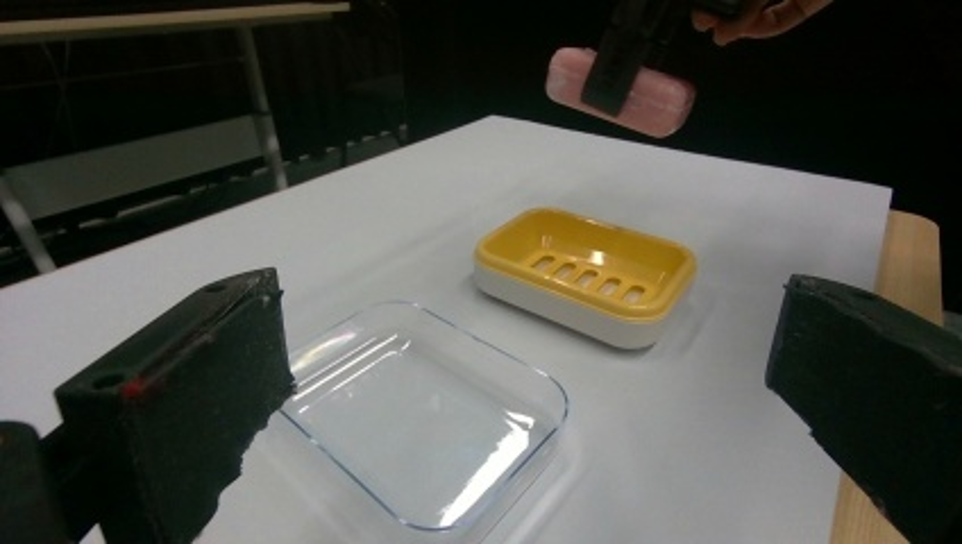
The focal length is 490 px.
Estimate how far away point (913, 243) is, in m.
0.424
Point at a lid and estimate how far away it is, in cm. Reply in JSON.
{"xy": [425, 413], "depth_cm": 25.2}
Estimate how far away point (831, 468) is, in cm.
22.2
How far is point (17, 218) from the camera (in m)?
1.345
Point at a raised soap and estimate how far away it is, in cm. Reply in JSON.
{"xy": [647, 96], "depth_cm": 26.2}
